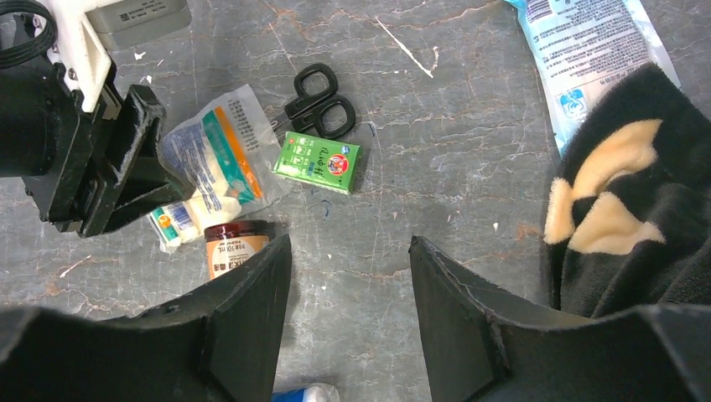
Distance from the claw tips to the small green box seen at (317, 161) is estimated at 0.12 meters.
